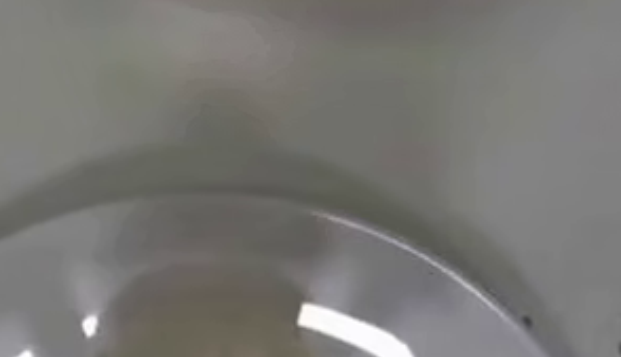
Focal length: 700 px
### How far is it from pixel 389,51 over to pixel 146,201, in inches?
Straight line: 4.5 inches.

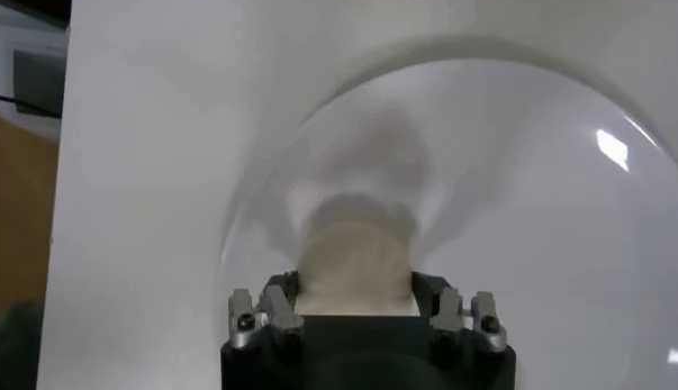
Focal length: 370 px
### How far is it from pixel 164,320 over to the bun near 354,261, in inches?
Straight line: 5.3 inches.

